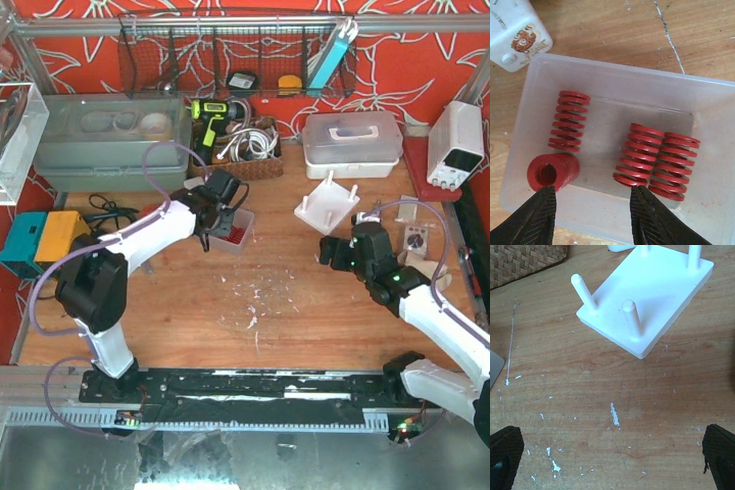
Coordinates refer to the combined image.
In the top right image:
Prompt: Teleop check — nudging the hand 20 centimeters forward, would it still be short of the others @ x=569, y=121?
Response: no

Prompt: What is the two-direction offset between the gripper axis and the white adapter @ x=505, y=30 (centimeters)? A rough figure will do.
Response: 7 left; 7 up

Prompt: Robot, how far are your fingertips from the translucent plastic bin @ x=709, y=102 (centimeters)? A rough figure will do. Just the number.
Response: 11

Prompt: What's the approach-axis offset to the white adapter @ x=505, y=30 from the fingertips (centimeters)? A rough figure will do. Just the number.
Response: 10

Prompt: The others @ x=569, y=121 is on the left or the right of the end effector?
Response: left

